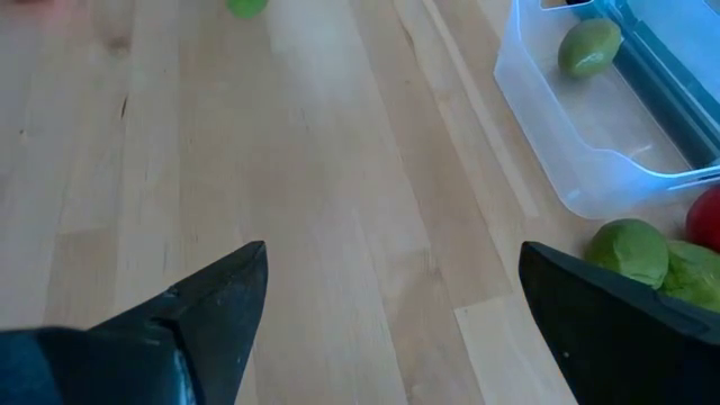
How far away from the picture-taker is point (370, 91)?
1.138 ft

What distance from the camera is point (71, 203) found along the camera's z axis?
294 millimetres

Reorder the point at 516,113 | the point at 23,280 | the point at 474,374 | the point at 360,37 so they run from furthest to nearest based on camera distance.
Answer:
the point at 360,37, the point at 516,113, the point at 23,280, the point at 474,374

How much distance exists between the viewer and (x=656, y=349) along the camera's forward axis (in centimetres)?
6.3

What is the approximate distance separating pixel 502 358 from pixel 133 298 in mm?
262

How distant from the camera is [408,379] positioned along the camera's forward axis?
239 millimetres

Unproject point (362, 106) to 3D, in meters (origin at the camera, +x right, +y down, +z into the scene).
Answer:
(0.003, -0.090, 0.339)

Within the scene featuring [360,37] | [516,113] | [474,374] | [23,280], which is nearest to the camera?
[474,374]

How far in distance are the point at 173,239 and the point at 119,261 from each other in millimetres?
41

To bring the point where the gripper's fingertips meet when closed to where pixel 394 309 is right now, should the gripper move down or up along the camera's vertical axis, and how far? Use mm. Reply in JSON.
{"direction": "down", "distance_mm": 57}

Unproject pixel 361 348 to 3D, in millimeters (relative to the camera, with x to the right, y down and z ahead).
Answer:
(1, 98, 247)

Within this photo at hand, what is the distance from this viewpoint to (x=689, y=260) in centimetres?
23.6

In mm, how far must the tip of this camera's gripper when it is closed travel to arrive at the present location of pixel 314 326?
164

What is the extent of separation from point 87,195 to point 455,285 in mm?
302

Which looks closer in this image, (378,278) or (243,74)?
(378,278)

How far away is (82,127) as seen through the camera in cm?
32.9

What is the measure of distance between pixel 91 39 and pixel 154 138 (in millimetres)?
162

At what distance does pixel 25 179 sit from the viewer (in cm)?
30.4

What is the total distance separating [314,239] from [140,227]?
0.138 m

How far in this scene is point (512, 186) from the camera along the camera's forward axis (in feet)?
0.993

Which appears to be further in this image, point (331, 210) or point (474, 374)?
point (331, 210)

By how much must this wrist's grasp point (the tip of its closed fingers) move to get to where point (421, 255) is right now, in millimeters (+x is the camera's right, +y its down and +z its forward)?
(36, 22, 167)

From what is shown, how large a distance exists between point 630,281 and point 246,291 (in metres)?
0.088

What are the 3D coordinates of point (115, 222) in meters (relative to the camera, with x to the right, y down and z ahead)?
(-0.193, 0.015, 0.287)

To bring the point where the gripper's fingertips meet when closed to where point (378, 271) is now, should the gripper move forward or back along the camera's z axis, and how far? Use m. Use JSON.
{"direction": "forward", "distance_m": 0.162}

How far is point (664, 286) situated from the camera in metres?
0.241

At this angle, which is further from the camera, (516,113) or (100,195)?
(516,113)
